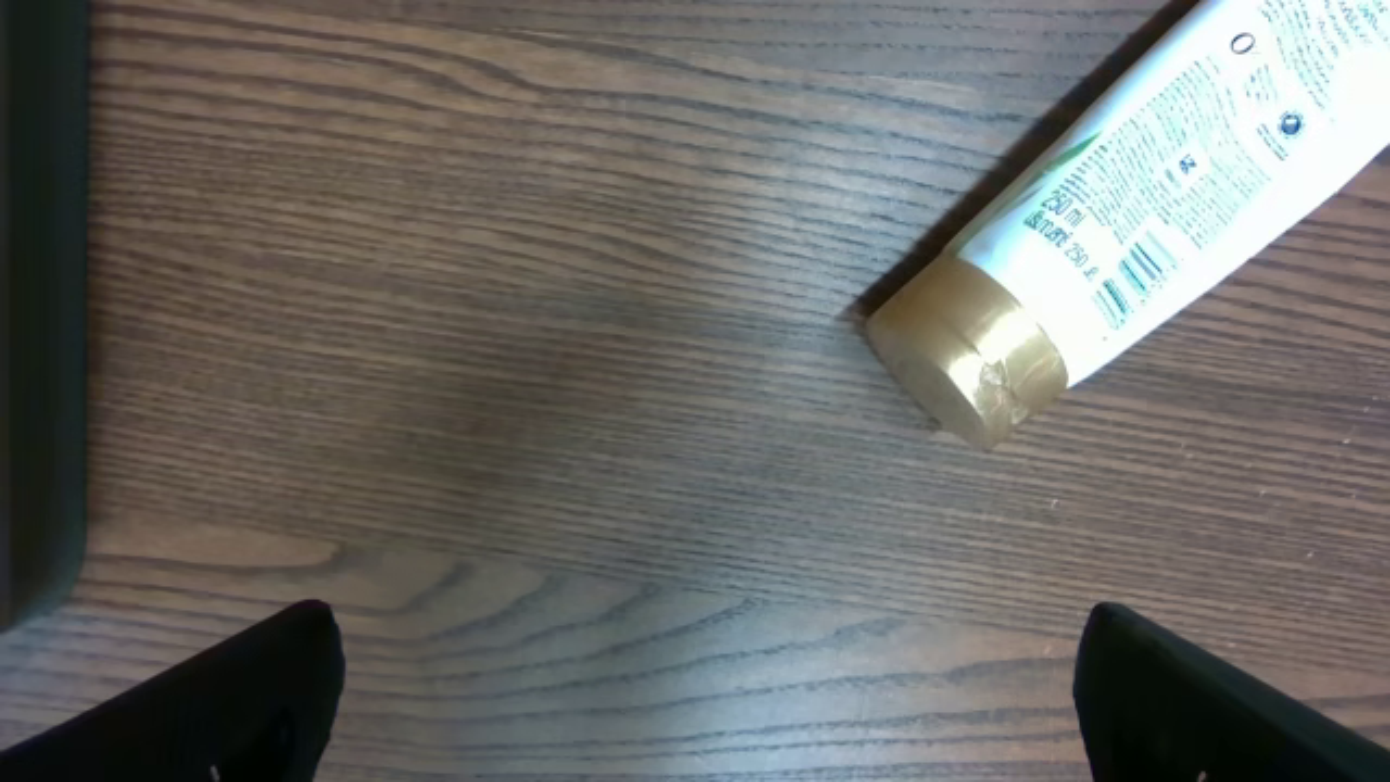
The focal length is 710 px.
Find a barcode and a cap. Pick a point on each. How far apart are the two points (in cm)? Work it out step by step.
Barcode: pixel (1145, 270), depth ≈ 17.1 cm
Cap: pixel (967, 350), depth ≈ 17.1 cm
Offset in the image plane ≈ 4.8 cm
Depth offset = 17.1 - 17.1 = 0.0 cm
Total distance = √(offset in the image plane² + depth offset²) = √(4.8² + 0.0²) = 4.8 cm
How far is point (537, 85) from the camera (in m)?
0.207
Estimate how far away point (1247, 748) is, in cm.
6.1
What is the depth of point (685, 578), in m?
0.231
